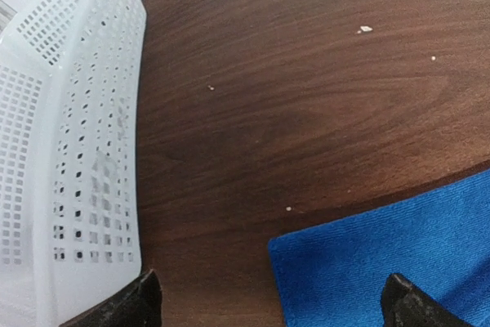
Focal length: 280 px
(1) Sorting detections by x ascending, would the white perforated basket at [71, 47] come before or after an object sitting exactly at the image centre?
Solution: before
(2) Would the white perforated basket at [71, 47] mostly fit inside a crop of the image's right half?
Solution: no
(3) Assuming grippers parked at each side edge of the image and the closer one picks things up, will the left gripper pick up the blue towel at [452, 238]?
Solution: no
